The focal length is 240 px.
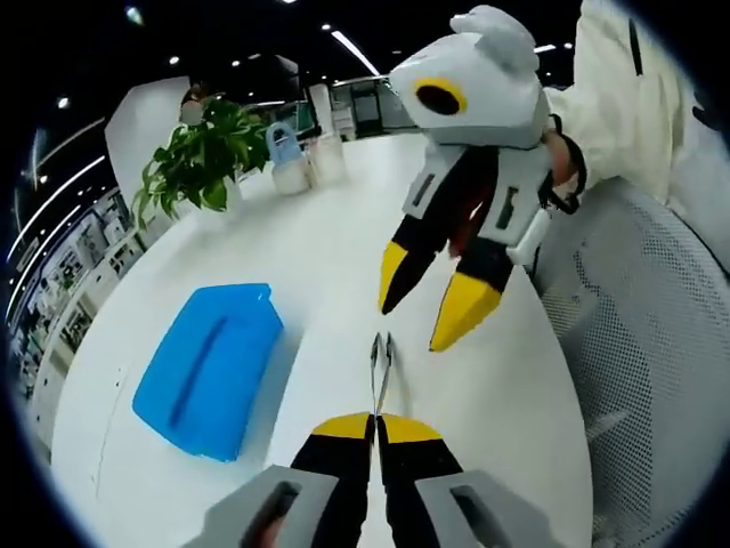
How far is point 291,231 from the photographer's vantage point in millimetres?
403

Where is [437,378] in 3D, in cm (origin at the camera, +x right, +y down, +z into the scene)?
(4.7, 6.7, 17.9)

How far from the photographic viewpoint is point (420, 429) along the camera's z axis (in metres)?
0.087

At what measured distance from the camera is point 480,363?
181 mm

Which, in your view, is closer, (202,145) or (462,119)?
(462,119)

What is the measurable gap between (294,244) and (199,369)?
23.7 cm

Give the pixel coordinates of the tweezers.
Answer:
(389, 355)

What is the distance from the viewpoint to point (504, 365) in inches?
6.89

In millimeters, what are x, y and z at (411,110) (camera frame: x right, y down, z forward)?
(19, -104, 106)

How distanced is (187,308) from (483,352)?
309 mm

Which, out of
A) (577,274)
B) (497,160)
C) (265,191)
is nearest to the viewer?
(497,160)

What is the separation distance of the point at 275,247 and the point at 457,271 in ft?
1.103

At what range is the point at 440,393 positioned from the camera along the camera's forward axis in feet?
0.556

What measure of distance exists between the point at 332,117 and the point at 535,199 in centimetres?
594.9

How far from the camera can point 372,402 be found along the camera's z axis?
0.171 metres

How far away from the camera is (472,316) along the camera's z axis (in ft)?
0.382

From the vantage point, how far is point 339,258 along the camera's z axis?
0.315 meters

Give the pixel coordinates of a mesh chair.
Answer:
(650, 378)

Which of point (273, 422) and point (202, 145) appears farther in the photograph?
point (202, 145)
